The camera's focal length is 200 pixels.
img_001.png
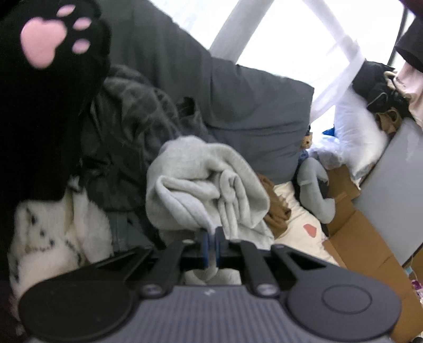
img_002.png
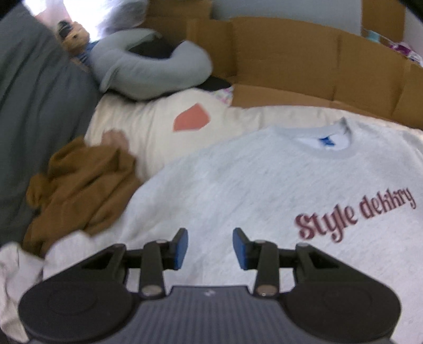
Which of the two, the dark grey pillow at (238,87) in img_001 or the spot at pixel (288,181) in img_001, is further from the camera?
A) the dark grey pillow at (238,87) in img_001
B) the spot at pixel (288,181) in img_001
B
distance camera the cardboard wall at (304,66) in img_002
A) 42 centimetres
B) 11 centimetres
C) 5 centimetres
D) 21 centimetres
A
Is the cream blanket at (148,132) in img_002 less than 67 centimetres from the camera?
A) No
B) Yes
B
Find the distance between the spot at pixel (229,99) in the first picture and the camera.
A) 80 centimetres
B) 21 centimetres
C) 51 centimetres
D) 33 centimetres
C
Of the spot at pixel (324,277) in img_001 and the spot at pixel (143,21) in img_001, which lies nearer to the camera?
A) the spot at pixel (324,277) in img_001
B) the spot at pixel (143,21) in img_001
A
